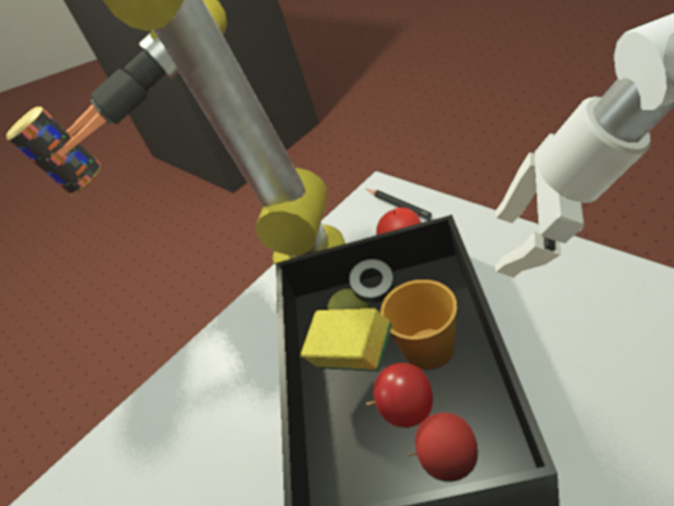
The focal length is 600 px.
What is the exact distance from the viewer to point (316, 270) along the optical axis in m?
0.87

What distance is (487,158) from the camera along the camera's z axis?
201.1cm

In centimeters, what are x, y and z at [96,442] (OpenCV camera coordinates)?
(-32.9, 25.9, 81.2)

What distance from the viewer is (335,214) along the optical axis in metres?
1.02

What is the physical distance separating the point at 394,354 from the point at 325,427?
129mm

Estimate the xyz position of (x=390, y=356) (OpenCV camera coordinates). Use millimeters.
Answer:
(69, 133, 783)

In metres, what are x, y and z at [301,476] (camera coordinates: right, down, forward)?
(-0.040, 0.244, 0.664)

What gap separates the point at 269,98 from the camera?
7.335 ft

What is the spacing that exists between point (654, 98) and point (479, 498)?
0.38 meters

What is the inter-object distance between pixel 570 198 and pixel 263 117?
399mm

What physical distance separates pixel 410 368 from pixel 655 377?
0.27 metres

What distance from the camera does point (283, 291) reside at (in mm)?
829

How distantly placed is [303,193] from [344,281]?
0.15 meters

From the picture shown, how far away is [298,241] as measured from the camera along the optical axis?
855 millimetres

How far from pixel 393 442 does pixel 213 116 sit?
0.45m

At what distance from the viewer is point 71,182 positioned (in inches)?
34.13

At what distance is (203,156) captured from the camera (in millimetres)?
2228

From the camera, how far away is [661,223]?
63.81 inches
